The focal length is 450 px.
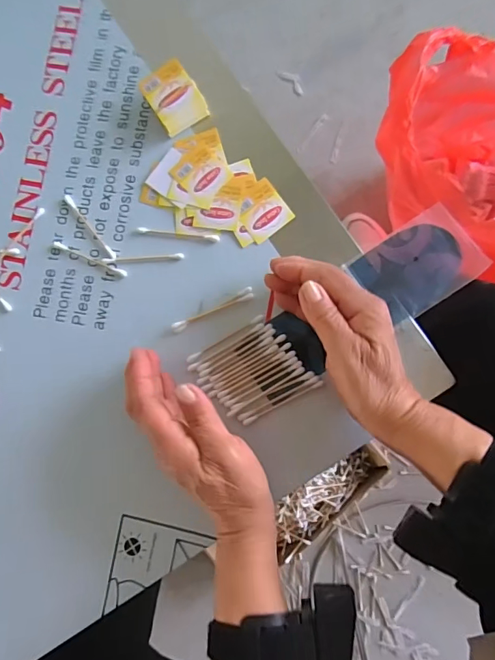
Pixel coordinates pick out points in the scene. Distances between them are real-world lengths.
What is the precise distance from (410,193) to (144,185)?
13.62 inches

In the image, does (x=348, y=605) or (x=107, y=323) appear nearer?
(x=348, y=605)

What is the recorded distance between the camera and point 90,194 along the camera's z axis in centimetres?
40.6

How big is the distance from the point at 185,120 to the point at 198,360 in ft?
0.68

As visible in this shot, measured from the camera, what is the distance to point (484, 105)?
0.63 m

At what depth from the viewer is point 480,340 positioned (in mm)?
352

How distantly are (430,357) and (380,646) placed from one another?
0.65m

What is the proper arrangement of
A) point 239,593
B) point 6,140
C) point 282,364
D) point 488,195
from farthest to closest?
point 488,195
point 6,140
point 282,364
point 239,593

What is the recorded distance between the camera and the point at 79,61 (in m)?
0.42

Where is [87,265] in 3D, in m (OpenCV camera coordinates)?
(-0.142, -0.057, 0.401)

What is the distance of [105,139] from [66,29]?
0.11 m

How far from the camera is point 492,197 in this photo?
2.623ft

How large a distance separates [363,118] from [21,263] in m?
0.67

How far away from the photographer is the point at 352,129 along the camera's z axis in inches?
32.91

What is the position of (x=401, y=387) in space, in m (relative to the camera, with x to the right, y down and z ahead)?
(0.101, 0.038, 0.297)

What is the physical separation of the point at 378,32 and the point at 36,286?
0.79 m

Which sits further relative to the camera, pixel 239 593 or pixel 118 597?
pixel 118 597

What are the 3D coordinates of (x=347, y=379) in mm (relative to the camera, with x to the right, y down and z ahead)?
(65, 32, 293)

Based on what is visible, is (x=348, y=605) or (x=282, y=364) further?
(x=282, y=364)

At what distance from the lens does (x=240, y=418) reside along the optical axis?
37.1cm

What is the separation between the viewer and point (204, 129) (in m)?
0.40

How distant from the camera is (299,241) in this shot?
38.1 centimetres

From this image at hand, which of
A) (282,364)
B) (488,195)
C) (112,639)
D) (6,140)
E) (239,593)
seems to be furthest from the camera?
(488,195)
